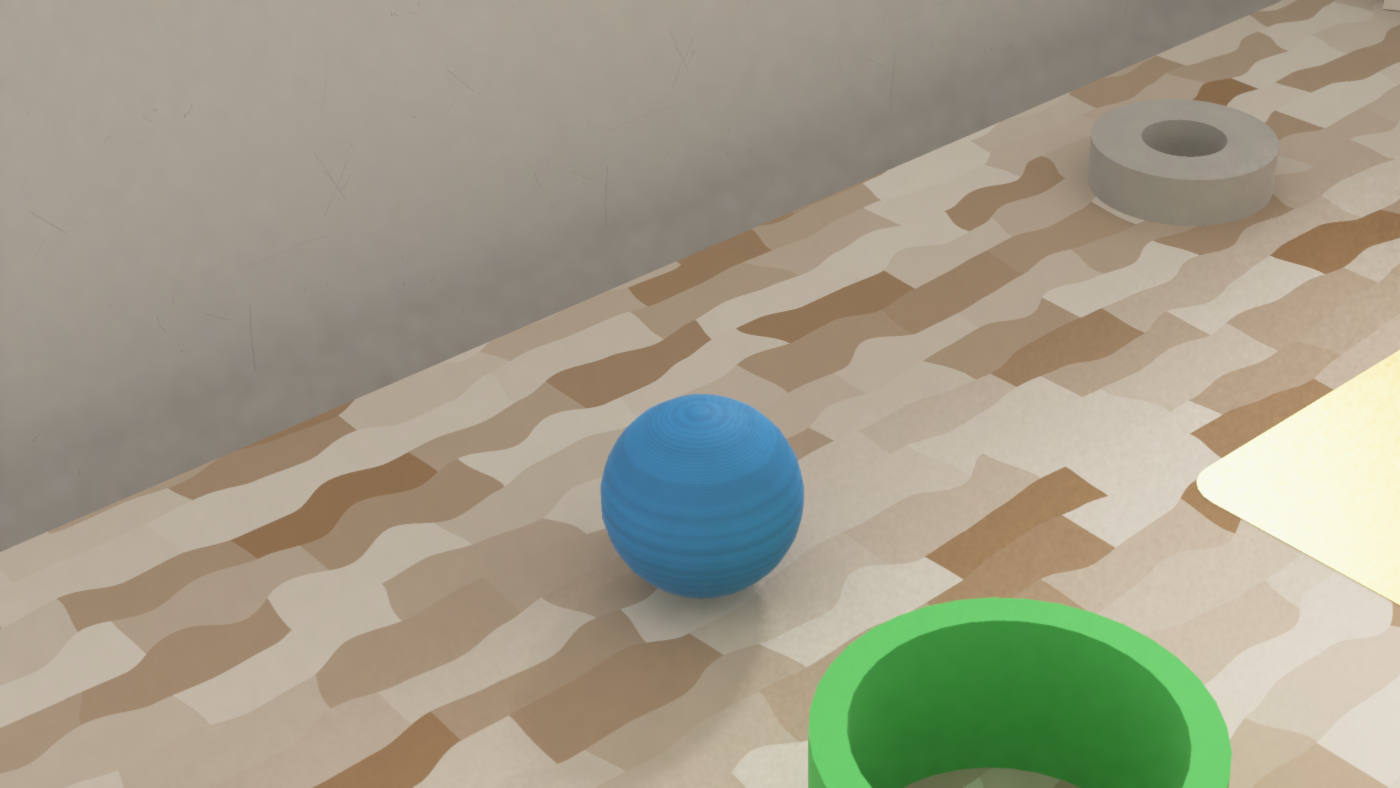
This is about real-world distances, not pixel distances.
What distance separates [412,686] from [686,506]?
8.8cm

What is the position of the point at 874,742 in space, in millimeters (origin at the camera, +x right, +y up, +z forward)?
(42, -84, 478)

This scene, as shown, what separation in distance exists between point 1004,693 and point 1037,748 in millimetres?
19

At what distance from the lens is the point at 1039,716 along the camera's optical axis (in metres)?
0.490

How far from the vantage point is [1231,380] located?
2.128 ft

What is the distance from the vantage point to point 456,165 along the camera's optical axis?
0.719 metres

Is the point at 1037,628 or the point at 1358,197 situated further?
the point at 1358,197

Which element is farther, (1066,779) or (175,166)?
(175,166)

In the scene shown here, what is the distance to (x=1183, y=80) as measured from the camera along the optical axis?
843 mm

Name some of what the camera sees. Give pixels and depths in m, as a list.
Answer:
- ball [702,496]: 0.526 m

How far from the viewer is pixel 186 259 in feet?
2.170

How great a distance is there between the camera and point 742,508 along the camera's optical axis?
52.8cm

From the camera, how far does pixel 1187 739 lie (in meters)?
0.444

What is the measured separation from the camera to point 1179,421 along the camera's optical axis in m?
0.630

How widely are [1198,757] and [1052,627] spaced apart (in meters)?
0.052

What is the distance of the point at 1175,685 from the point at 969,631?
0.050 meters

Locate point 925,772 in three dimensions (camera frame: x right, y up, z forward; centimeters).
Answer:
(5.6, -9.5, 49.8)

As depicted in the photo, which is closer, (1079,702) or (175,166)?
(1079,702)
